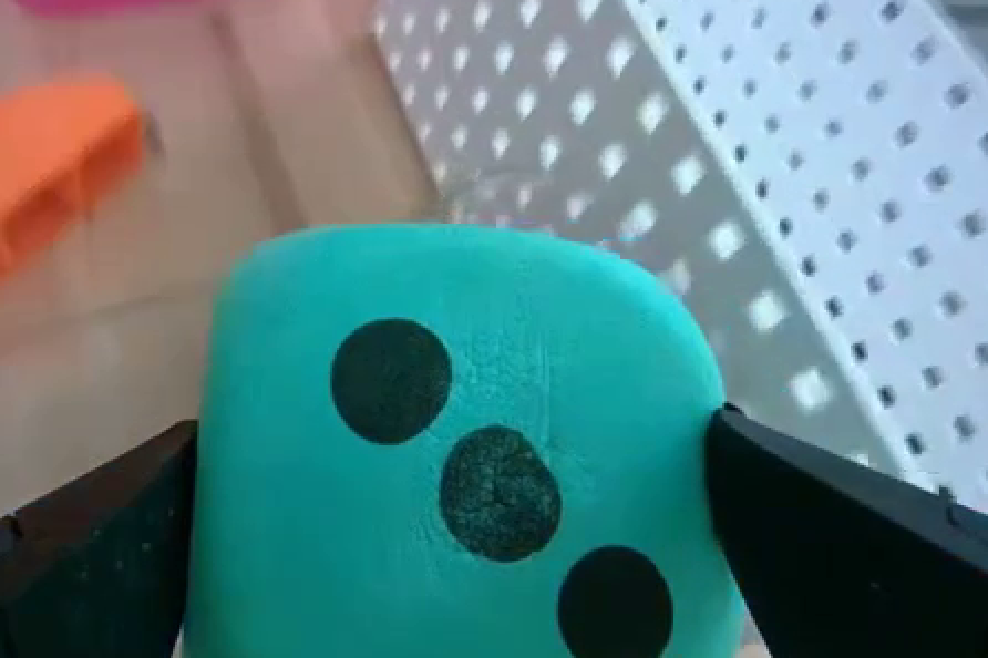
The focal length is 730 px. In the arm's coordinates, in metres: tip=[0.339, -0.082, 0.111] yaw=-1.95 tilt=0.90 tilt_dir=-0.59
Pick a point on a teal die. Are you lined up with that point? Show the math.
Teal die: at (453, 504)
Going straight down, the gripper lands at: (475, 458)
Error right in the image ≈ -0.008 m
Error up in the image ≈ -0.011 m
Image right, in the arm's axes = (cos(yaw), sin(yaw)) = (cos(-1.95), sin(-1.95)) = (-0.370, -0.929)
Image up, in the arm's axes = (-sin(yaw), cos(yaw)) = (0.929, -0.370)
Move = error right × image right + error up × image up = -0.008 × (-0.370, -0.929) + (-0.011) × (0.929, -0.370) = (-0.007, 0.012) m
Goal = tip + move = (0.339, -0.082) + (-0.007, 0.012) = (0.332, -0.070) m
Length of the move = √((-0.007)² + 0.012²) = 0.014 m
Lined up (within 0.02 m)? 0.014 < 0.02, so yes
